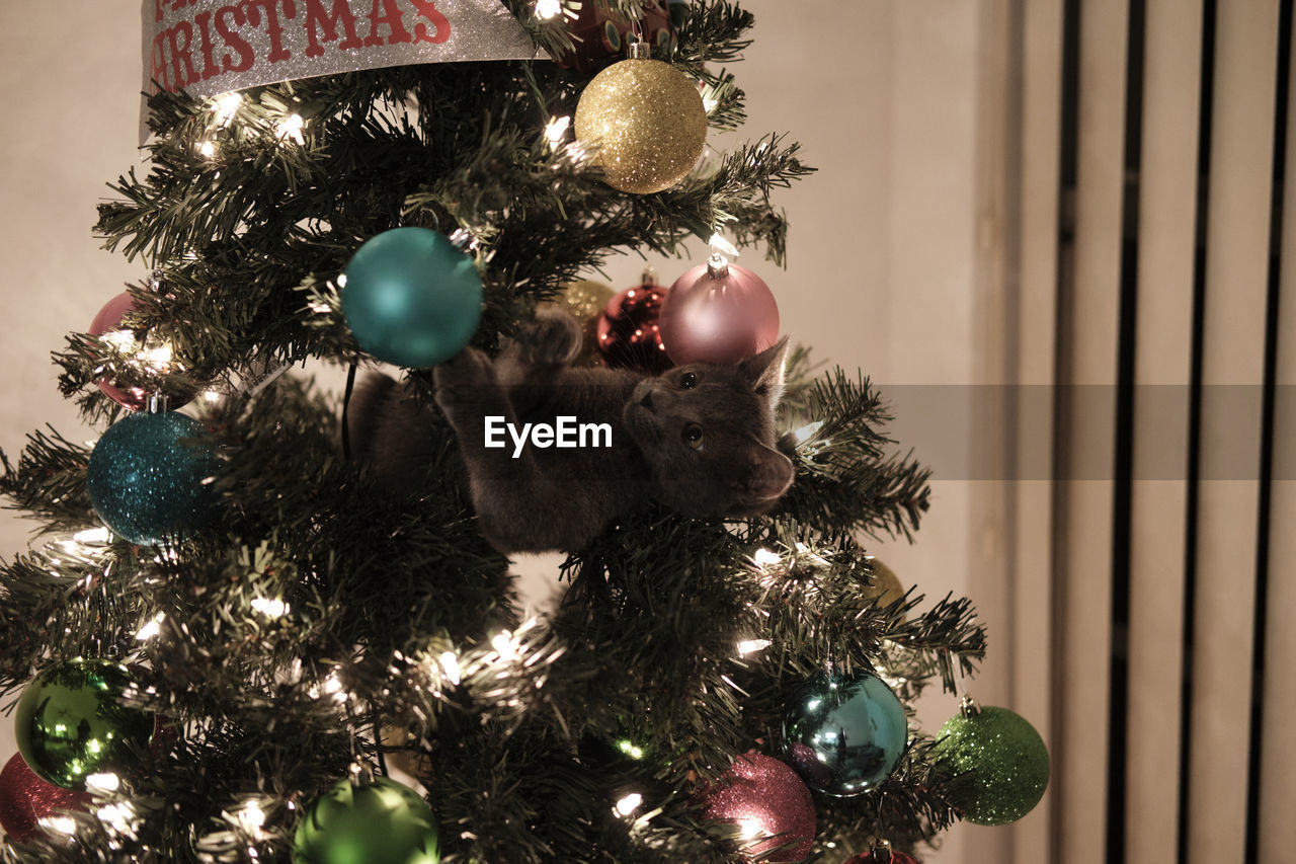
i need the depth for the gray kitten seen at column 584, row 436 53.1 centimeters
Looking at this photo, what's the depth of the gold ornament seen at column 642, row 125? 50.0 centimeters
Depth-wise, which is further back, the point at column 531, row 690 or the point at column 196, row 349? the point at column 196, row 349
In this image, is the teal shiny bauble seen at column 411, row 297 over 30 centimeters away from the camera? Reply YES or NO. YES
the camera and the point at column 305, row 9 less than 100 centimeters apart? Reply YES or NO. YES
In this picture, how far from the camera is the point at column 130, row 516? 48.8 centimeters
